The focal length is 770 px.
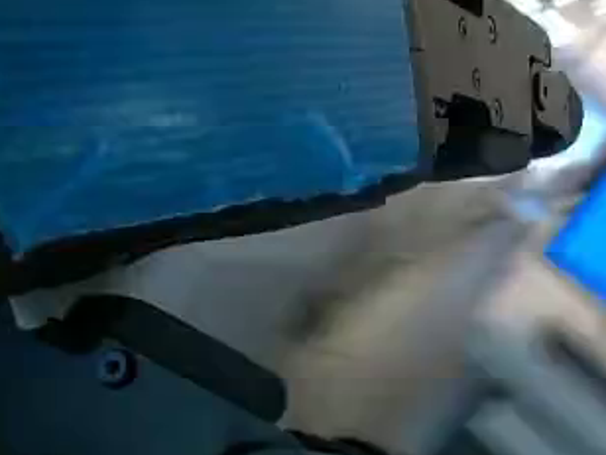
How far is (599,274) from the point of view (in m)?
1.139

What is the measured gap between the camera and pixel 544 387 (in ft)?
3.313

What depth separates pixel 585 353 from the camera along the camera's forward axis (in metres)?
1.191

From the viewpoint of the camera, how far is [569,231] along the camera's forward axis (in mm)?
1150

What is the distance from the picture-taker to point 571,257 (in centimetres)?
114.9

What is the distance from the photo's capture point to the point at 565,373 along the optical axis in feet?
3.428
